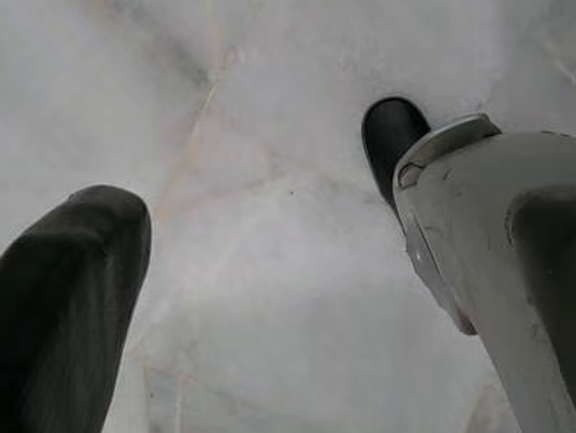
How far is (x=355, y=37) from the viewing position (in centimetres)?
59.1

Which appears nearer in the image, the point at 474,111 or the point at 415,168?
the point at 415,168

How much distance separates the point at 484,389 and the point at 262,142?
0.363m

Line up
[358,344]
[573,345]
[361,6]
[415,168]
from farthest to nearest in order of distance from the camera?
[358,344] → [361,6] → [415,168] → [573,345]

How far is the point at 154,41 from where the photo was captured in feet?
2.016

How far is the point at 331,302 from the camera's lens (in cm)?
65.5

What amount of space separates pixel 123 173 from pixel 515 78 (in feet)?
1.389

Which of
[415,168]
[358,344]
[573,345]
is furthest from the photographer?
[358,344]

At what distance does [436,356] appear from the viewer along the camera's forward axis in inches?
25.82

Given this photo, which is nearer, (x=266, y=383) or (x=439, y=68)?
(x=439, y=68)

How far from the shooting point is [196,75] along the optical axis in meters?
0.617

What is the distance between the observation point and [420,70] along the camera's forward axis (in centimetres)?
59.2

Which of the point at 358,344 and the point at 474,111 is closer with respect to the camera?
the point at 474,111

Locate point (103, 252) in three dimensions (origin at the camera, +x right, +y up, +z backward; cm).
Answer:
(-2.4, -0.5, -7.9)

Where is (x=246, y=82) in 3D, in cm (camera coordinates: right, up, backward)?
(-4.3, 14.0, -61.3)

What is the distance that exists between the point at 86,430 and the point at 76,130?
61.3cm

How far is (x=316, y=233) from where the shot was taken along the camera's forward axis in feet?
2.099

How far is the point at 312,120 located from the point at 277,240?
135 mm

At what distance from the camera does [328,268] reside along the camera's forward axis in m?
0.647

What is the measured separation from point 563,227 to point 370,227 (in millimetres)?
545

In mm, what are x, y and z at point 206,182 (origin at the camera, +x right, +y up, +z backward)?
(-87, 37, -641)

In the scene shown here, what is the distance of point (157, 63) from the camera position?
61.9 cm

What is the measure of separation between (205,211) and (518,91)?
34.9cm
